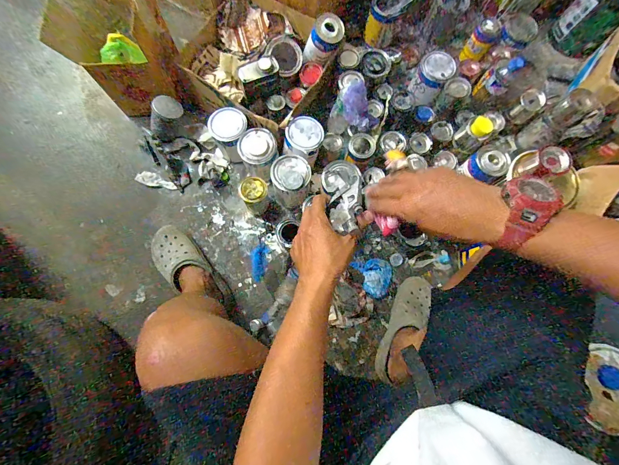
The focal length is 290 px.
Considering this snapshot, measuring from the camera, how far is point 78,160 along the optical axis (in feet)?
2.983

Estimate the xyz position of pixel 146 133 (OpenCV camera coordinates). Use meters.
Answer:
(-0.471, -0.286, 0.851)

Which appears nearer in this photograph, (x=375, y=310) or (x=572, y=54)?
(x=375, y=310)

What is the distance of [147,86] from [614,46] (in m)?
1.339

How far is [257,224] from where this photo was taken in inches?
34.36

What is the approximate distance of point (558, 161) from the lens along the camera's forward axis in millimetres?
650

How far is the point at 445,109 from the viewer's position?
882 mm

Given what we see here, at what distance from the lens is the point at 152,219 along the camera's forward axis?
88.6 centimetres

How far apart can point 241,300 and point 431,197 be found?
621 millimetres

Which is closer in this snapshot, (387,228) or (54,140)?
(387,228)

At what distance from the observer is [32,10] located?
2.593ft

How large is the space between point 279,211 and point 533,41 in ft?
3.237

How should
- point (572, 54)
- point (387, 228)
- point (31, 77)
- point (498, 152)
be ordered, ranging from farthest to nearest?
point (572, 54), point (31, 77), point (498, 152), point (387, 228)

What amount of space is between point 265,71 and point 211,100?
203 millimetres

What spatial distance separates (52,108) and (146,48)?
0.360 m

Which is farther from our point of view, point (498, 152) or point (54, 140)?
point (54, 140)

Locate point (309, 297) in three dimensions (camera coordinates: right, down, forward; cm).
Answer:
(0.0, 8.2, 37.2)

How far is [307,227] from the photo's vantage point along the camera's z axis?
1.479ft

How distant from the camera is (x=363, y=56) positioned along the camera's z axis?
88.8 cm

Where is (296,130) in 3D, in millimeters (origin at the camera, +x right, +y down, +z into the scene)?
(-34, -278, 797)

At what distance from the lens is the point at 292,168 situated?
778 mm

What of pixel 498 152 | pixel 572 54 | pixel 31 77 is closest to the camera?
pixel 498 152

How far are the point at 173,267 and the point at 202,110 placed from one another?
482mm
